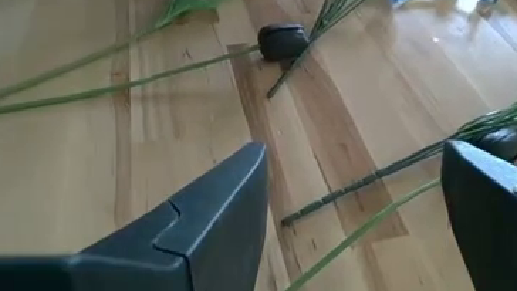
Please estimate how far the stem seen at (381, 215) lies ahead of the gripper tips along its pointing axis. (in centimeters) Approx. 17.4 cm
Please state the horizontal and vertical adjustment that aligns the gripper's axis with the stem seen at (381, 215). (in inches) 1.3 in to the right, 5.7 in down
